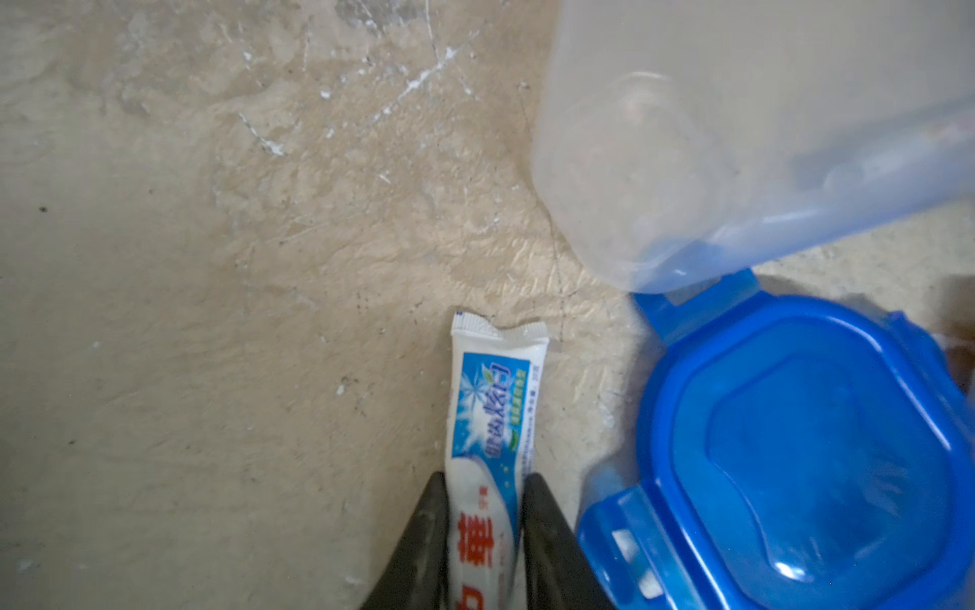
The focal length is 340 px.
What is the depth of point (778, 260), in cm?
9.6
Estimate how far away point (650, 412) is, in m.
0.09
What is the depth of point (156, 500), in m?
0.09
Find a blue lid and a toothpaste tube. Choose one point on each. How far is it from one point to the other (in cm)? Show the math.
Blue lid: at (804, 456), depth ≈ 8.9 cm
Toothpaste tube: at (499, 359), depth ≈ 8.4 cm
Gap across the image ≈ 8.4 cm
Depth gap = 8.9 − 8.4 = 0.5 cm
Distance = √(gap across the image² + depth gap²) = √(8.4² + 0.5²) = 8.4 cm
